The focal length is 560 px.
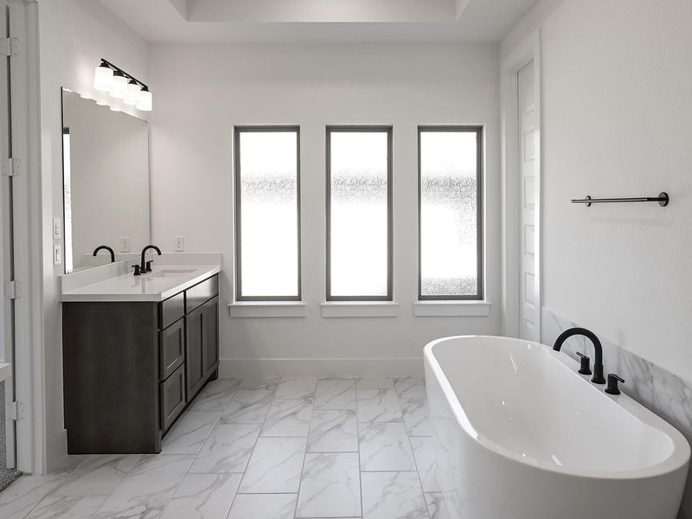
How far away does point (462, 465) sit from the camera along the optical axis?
1.95 meters

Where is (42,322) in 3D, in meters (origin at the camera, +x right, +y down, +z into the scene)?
(-1.49, 0.31, 2.77)

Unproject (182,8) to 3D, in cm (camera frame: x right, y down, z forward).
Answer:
(-108, -167, 373)

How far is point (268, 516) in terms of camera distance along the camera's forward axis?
2.39 metres

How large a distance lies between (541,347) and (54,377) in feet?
8.34

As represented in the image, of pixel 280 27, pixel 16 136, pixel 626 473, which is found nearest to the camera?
pixel 626 473

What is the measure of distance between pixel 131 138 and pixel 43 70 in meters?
1.15

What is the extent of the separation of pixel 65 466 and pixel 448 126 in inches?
136

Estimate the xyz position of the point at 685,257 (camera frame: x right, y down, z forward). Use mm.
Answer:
(1215, -8, 1982)

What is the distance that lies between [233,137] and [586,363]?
9.98 feet

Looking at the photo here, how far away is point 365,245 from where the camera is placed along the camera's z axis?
14.7 feet

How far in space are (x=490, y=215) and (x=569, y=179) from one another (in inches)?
52.0

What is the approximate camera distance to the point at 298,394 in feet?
13.2

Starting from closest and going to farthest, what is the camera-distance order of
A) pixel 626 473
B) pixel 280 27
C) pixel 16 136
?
pixel 626 473 < pixel 16 136 < pixel 280 27

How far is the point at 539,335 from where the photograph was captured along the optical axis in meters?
3.48

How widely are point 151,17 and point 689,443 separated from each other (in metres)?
3.81

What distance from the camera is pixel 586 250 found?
9.18ft

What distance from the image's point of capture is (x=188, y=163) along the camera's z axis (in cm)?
431

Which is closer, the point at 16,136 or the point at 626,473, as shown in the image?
the point at 626,473

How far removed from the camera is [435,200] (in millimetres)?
4448

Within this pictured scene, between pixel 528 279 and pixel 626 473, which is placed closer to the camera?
pixel 626 473

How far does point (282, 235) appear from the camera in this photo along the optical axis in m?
4.48

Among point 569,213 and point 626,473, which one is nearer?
point 626,473
